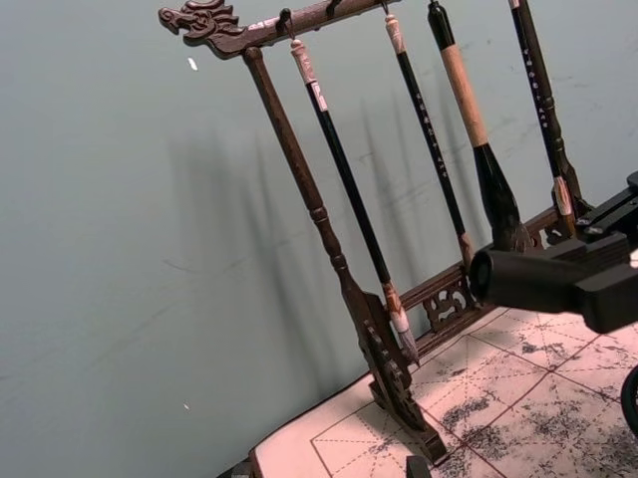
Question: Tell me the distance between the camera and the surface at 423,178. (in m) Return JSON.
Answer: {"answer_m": 0.433}

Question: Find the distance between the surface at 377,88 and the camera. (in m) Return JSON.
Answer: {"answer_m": 0.409}

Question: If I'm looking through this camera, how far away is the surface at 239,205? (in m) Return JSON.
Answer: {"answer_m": 0.384}

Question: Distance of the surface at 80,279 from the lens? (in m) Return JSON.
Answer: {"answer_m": 0.349}

